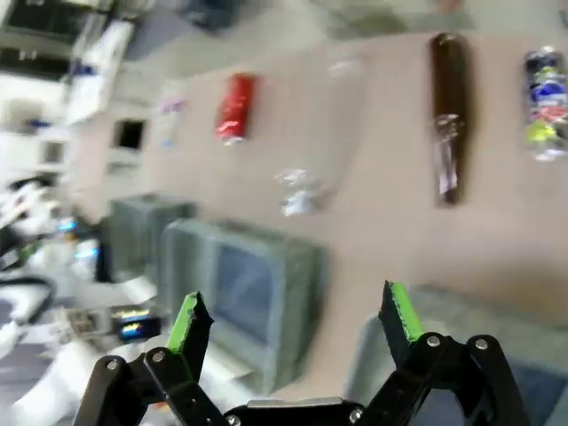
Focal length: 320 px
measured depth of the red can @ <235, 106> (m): 0.56
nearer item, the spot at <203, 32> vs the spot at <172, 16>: spot at <203, 32>
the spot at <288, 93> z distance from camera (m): 0.52
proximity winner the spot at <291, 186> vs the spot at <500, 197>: spot at <500, 197>
